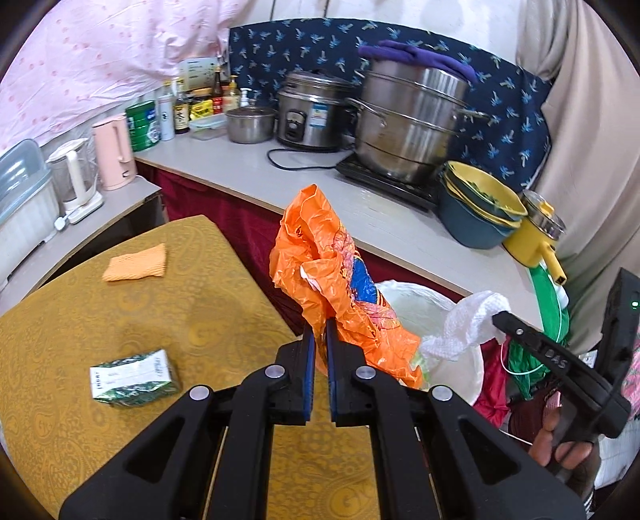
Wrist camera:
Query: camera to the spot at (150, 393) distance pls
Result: 19.9 cm.
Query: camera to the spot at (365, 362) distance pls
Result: 8.8 cm.
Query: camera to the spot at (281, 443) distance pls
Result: 22.4 cm.
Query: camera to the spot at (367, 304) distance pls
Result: 16.4 cm.
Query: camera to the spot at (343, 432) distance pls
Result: 24.2 cm.
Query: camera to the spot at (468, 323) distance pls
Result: 21.3 cm.
